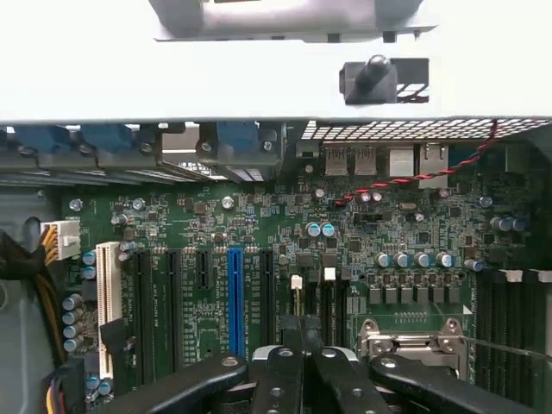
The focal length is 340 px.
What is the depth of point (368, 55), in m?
0.07
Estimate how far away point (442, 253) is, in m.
0.22
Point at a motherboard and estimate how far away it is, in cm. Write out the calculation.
Position in the image: (217, 259)
Opposite edges: (66, 282), (483, 271)
Size in the image = sqrt((483 - 66)^2 + (282 - 271)^2) = 417 px
Physical size: about 27.6 cm
Depth = focal length * physical size / size in the image = 340 * 27.6 / 417 = 22.5 cm
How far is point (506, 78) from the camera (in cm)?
7.3
